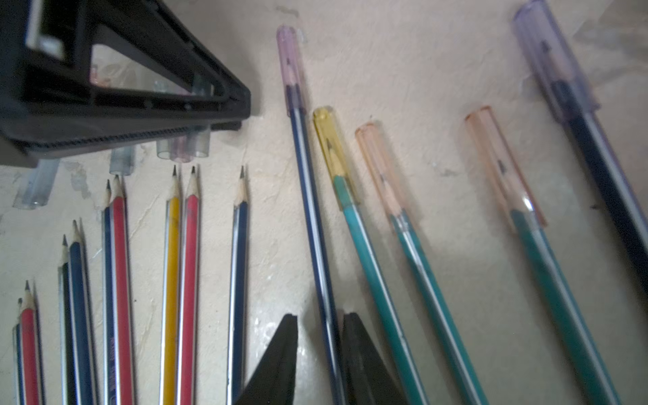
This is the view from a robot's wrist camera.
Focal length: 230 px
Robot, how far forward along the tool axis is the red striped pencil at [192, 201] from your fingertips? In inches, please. Approx. 1.9 in
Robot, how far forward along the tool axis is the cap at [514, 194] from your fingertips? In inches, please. Approx. 0.6 in
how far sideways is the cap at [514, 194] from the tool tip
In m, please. Right: 0.072 m
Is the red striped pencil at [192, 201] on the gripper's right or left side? Left
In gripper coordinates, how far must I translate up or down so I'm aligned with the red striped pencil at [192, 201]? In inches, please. Up: 1.2 in
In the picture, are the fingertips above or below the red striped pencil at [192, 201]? Below
